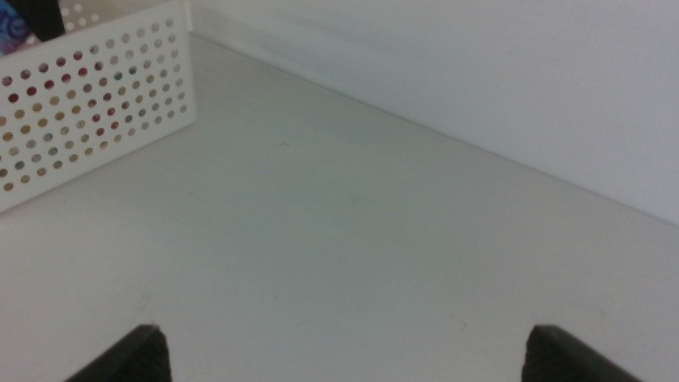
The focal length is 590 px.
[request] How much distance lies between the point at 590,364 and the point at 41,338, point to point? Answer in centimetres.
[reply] 44.4 centimeters
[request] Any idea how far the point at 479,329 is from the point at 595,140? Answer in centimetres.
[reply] 21.4 centimeters
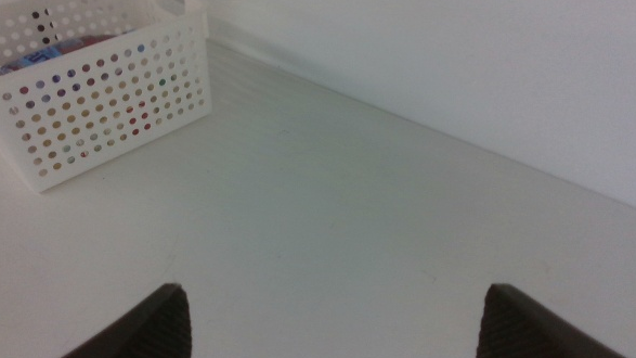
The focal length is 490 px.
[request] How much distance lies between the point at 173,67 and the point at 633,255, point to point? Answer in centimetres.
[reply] 51.1 centimeters
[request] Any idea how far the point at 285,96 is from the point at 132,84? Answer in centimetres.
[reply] 23.2 centimeters
